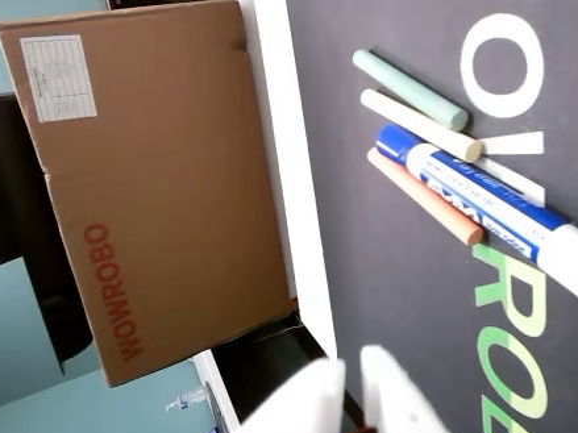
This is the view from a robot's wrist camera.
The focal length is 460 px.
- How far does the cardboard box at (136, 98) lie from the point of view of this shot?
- about 45.0 centimeters
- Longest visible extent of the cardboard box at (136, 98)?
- about 38.7 centimeters
